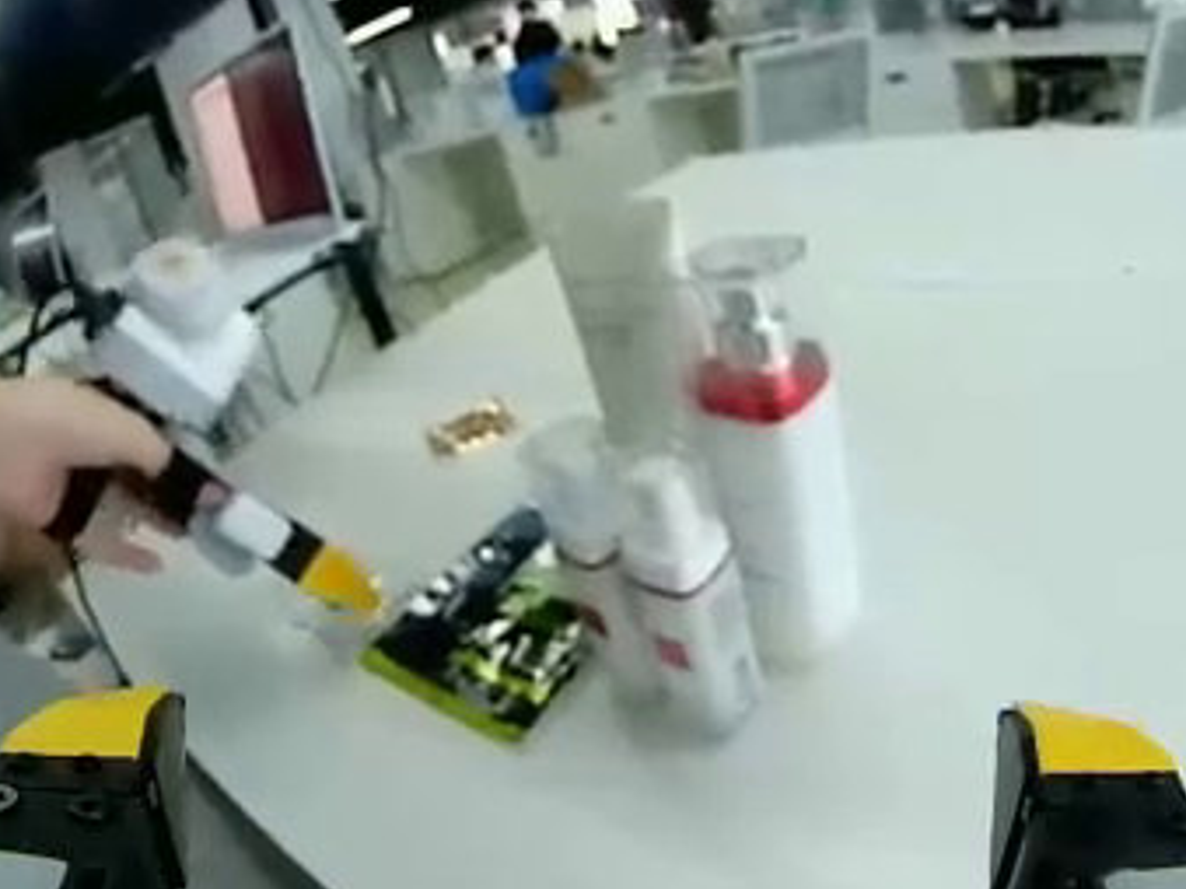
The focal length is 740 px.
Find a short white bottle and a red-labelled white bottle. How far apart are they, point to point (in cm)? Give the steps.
Short white bottle: at (680, 572), depth ≈ 21.8 cm
Red-labelled white bottle: at (767, 404), depth ≈ 22.1 cm
Gap across the image ≈ 5.8 cm
Depth gap = 22.1 - 21.8 = 0.3 cm
Distance = sqrt(gap across the image^2 + depth gap^2) = sqrt(5.8^2 + 0.3^2) = 5.8 cm
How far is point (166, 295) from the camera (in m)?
0.29
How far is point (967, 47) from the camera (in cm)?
216.9
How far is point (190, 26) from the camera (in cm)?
71.6
